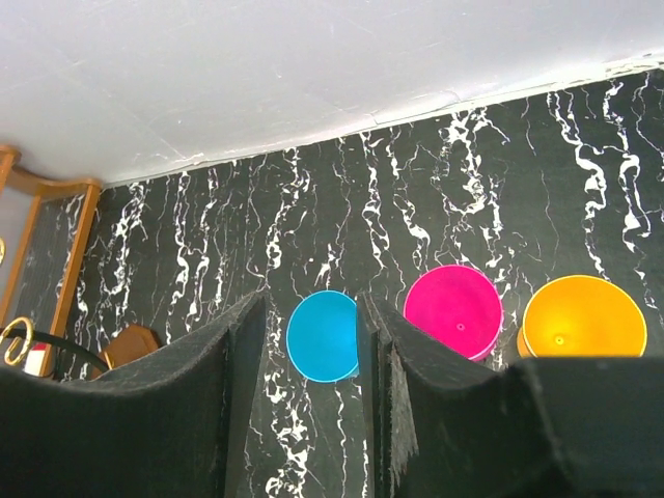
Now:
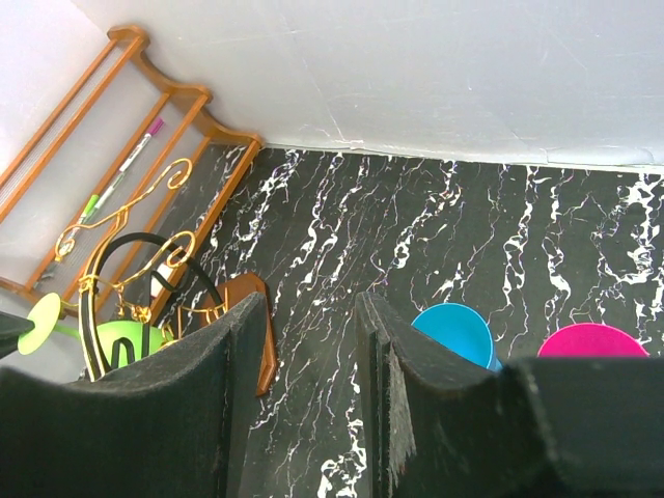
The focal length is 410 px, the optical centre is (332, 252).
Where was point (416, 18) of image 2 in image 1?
[197, 21]
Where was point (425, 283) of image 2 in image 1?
[305, 274]
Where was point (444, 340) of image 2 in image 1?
[328, 327]
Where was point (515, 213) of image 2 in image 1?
[362, 180]
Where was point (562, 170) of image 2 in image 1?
[390, 128]
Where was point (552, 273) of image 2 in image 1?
[410, 225]
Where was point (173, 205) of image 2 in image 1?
[23, 282]
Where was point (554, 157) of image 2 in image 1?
[380, 118]
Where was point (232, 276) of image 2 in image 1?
[115, 335]
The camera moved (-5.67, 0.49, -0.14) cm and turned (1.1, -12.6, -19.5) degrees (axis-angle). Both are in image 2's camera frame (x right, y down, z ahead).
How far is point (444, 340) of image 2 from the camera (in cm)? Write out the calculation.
Match in image 1: (328, 327)
Lens distortion: small
With the camera's turn undone = (328, 327) rotated by (-1.1, 12.6, 19.5) degrees = (391, 346)
Disparity in x = 391 − 444 = -53 px
Pixels from centre = 391 − 332 = 59 px
Depth = (focal length × move right − pixels from centre × move ahead) ÷ disparity = (410 × (-5.67) − 59 × (-0.14)) ÷ (-53) = (-2324.7 − (-8.26)) ÷ (-53) = -2316.44 ÷ (-53) = 43.7 cm
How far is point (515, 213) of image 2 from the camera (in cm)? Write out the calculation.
Match in image 1: (362, 180)
Lens distortion: small
With the camera's turn undone = (362, 180) rotated by (-1.1, 12.6, 19.5) degrees = (476, 215)
Disparity in x = 476 − 515 = -39 px
Pixels from centre = 476 − 332 = 144 px
Depth = (focal length × move right − pixels from centre × move ahead) ÷ disparity = (410 × (-5.67) − 144 × (-0.14)) ÷ (-39) = (-2324.7 − (-20.16)) ÷ (-39) = -2304.54 ÷ (-39) = 59.1 cm
